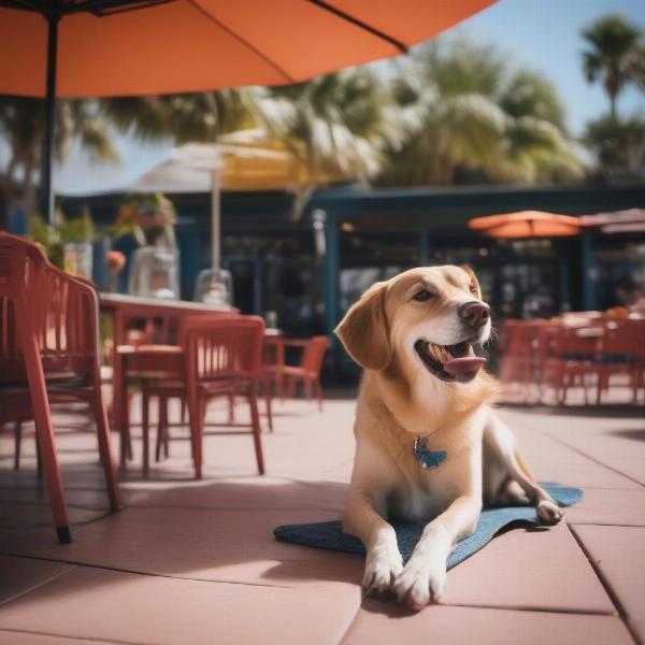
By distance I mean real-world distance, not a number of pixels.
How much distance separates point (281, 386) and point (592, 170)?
24998mm

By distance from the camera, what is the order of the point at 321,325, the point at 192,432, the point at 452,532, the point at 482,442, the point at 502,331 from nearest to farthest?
the point at 452,532, the point at 482,442, the point at 192,432, the point at 502,331, the point at 321,325

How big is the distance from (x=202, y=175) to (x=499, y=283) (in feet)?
25.2

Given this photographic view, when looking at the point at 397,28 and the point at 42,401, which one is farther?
the point at 397,28

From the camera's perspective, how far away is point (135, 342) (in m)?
6.54

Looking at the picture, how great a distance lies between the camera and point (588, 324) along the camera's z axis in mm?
8086

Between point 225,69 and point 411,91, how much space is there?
2073 cm

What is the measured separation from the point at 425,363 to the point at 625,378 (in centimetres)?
1034

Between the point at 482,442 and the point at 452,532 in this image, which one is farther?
the point at 482,442

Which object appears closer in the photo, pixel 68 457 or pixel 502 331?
pixel 68 457

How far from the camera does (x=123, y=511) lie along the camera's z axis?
2.73m

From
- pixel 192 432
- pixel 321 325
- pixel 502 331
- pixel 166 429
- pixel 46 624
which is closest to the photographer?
pixel 46 624

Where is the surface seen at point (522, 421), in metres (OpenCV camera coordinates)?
(1.79, 0.89, 6.01)

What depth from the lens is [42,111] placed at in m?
15.2

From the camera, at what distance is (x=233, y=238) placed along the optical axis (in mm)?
13695

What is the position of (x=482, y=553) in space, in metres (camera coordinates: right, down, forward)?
(0.50, 0.72, 2.11)

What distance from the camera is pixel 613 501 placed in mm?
2859

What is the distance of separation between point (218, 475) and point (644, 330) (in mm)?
5192

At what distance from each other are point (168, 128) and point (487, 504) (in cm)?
1280

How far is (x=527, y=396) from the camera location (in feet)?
26.9

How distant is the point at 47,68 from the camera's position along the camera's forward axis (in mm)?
3854

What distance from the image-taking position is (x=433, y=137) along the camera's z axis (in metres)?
23.2

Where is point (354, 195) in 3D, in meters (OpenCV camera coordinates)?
(0.58, -2.35, 12.43)
